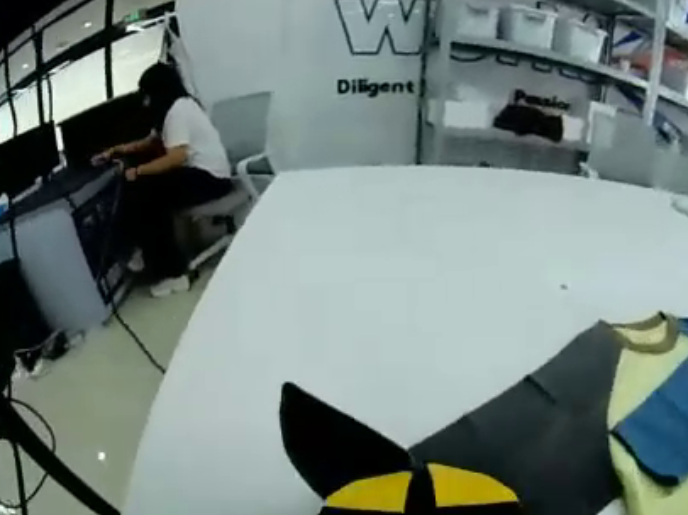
Identify whichever of pixel (248, 470) and pixel (234, 33) lies farther from the camera. Answer: Pixel (234, 33).
Pixel (434, 192) is how far from the camera? (in millimeters) Answer: 498 millimetres.
dist pixel (234, 33) to pixel (473, 458)? (in millimeters) Answer: 2013 millimetres.
